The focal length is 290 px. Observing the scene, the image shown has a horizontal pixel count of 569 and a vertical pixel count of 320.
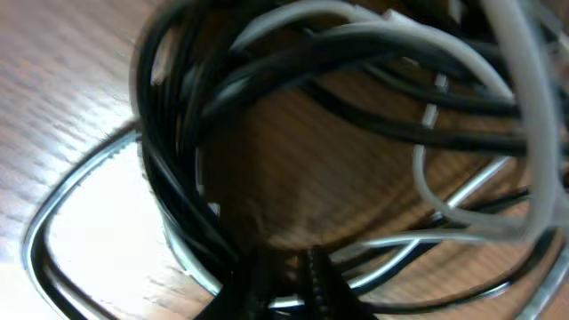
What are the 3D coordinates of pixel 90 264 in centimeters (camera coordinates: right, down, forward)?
(-6.8, 3.6, 9.9)

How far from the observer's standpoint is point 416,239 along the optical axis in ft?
0.38

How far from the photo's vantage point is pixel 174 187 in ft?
0.26

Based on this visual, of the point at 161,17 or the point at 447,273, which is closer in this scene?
the point at 161,17

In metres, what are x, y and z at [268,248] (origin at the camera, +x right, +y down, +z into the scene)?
(-0.007, 0.033, 0.109)

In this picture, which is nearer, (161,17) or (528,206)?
(161,17)

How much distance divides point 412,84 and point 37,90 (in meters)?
0.11

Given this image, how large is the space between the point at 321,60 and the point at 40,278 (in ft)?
0.38

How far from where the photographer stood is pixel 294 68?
0.08m

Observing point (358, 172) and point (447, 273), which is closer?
point (358, 172)

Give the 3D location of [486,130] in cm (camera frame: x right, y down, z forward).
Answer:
(7.3, -1.1, 10.4)

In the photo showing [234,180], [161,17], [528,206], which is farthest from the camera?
[528,206]

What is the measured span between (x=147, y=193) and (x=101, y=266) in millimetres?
34

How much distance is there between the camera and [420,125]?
0.09 metres

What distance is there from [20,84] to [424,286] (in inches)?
6.60

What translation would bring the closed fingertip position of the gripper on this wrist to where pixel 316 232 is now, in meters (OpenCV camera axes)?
(0.013, -0.006, 0.014)

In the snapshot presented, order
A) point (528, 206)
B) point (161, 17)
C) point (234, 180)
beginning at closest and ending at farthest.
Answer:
point (161, 17), point (234, 180), point (528, 206)

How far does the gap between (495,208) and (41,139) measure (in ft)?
0.54

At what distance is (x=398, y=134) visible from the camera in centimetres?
9.1

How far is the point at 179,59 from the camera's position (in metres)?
0.08

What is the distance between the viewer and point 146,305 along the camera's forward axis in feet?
0.36

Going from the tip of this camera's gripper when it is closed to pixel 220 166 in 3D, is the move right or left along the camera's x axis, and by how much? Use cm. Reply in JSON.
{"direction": "left", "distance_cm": 2.0}

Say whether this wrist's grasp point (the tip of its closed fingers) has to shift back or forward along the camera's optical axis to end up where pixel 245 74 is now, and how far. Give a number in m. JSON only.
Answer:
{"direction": "back", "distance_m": 0.017}

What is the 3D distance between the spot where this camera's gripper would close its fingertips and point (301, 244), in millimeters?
17

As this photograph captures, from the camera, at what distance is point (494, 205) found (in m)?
0.12

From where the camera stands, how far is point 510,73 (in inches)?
3.43

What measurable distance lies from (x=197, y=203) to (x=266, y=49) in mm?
48
